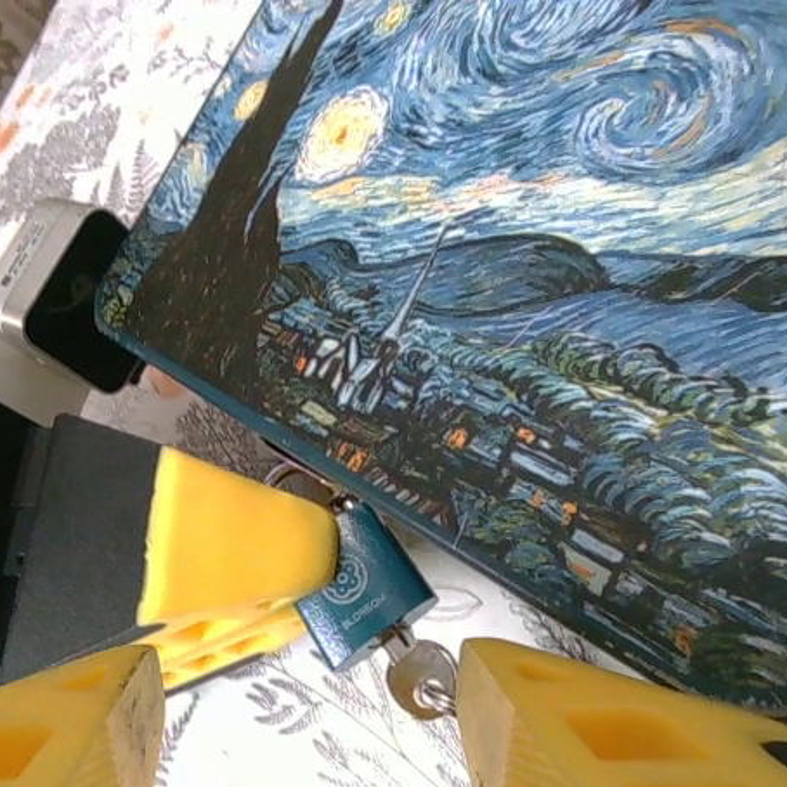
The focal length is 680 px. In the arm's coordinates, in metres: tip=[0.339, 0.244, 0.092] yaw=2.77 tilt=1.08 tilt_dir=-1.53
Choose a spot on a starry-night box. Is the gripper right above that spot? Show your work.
Starry-night box: pixel (576, 260)
Going straight down, the gripper lands at: (327, 676)
Error right in the picture: about 0.046 m
Error up in the picture: about 0.049 m
Picture right, in the arm's axes = (cos(yaw), sin(yaw)) = (cos(2.77), sin(2.77)) = (-0.932, 0.363)
Picture up, in the arm's axes = (-sin(yaw), cos(yaw)) = (-0.363, -0.932)
Move = error right * picture right + error up * picture up = 0.046 * (-0.932, 0.363) + 0.049 * (-0.363, -0.932) = (-0.061, -0.029) m
Goal = tip + move = (0.339, 0.244) + (-0.061, -0.029) = (0.278, 0.215) m
Length of the move = sqrt((-0.061)^2 + (-0.029)^2) = 0.068 m
Lined up (within 0.02 m)? 0.068 >= 0.02, so no
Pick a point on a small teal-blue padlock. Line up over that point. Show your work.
Small teal-blue padlock: pixel (371, 586)
Going straight down, the gripper lands at: (327, 676)
Error right in the picture: about -0.009 m, ignoring height (the point only appears right of the landing spot because of the viewpoint)
Error up in the picture: about 0.020 m
Picture right, in the arm's axes = (cos(yaw), sin(yaw)) = (cos(2.77), sin(2.77)) = (-0.932, 0.363)
Picture up, in the arm's axes = (-sin(yaw), cos(yaw)) = (-0.363, -0.932)
Move = error right * picture right + error up * picture up = -0.009 * (-0.932, 0.363) + 0.020 * (-0.363, -0.932) = (0.001, -0.022) m
Goal = tip + move = (0.339, 0.244) + (0.001, -0.022) = (0.340, 0.222) m
Length of the move = sqrt(0.001^2 + (-0.022)^2) = 0.022 m
Lined up already (within 0.02 m)? 0.022 >= 0.02, so no
